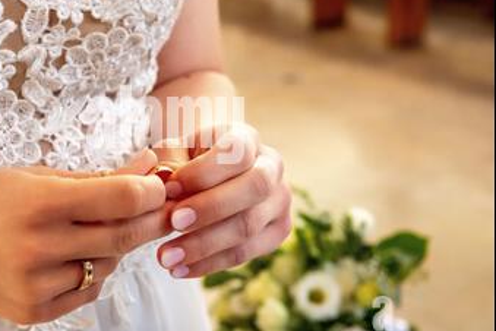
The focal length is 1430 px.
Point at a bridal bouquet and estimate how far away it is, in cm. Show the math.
Position in the image: (321, 287)
Endpoints: (212, 314), (420, 264)
Apparent size = √((420 − 212)² + (314 − 264)²) = 214 px
Physical size ≈ 27.0 cm
Depth = focal length × physical size ÷ apparent size = 1430 × 27.0 ÷ 214 = 180.4 cm
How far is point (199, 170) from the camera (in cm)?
108.8
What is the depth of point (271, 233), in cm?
116.8
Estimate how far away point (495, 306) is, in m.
2.25
